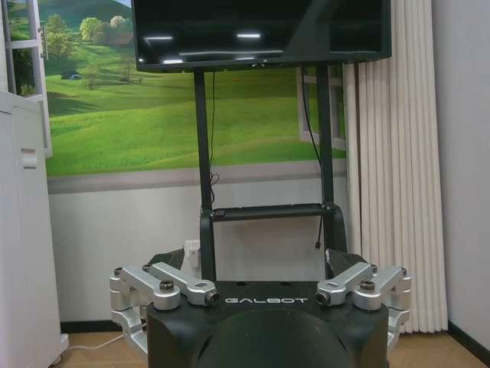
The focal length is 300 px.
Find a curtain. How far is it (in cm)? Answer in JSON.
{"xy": [393, 153], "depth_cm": 120.9}
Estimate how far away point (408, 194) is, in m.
1.215
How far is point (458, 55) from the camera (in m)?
1.115
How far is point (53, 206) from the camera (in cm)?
140.5
